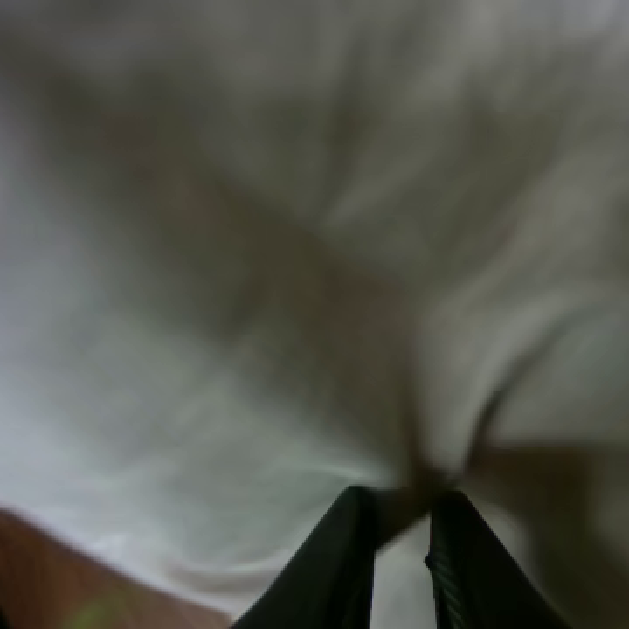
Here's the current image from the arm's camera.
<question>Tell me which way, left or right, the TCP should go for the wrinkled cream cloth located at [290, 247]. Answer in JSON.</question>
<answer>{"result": "left"}</answer>
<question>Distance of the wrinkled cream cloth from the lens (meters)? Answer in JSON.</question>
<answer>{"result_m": 0.187}</answer>
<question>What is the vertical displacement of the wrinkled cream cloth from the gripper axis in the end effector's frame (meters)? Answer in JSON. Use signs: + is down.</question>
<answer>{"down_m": -0.013}</answer>
